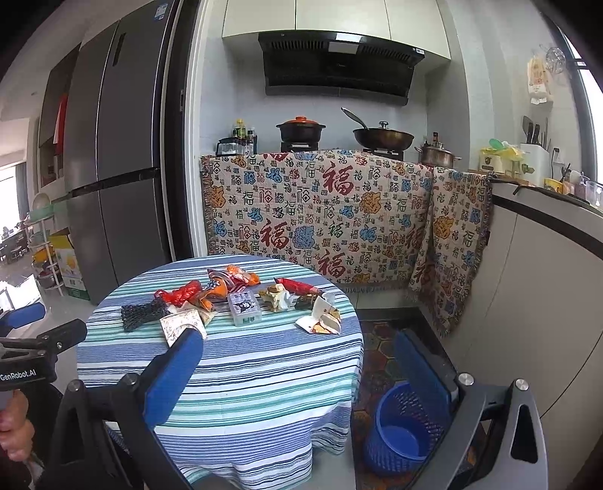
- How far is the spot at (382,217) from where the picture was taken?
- I'd estimate 87.6 cm.
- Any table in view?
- Yes
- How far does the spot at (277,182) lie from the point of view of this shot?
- Looks like 83.4 cm.
